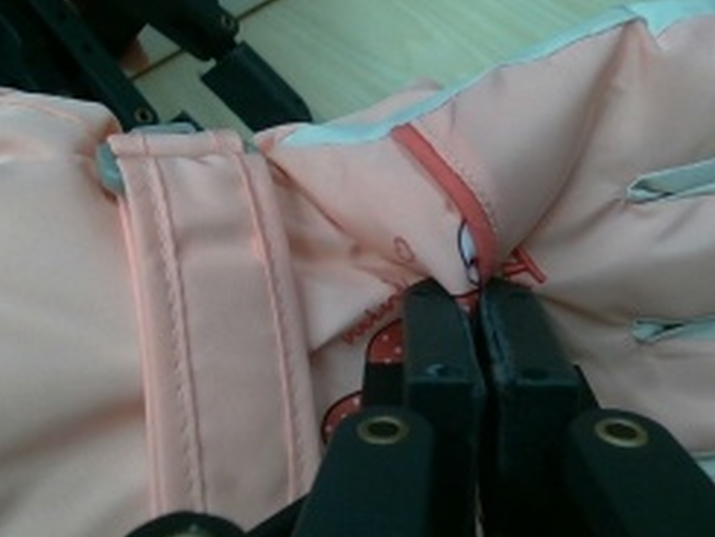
How far is the pink glove at (602, 194) to the spot at pixel (138, 491)?
approximately 8.6 cm
Which is further into the scene, the spot at pixel (30, 10) or the spot at pixel (398, 147)?
the spot at pixel (30, 10)
how far away is the pink glove at (602, 194) from the camera in this shot
approximately 10.2 cm
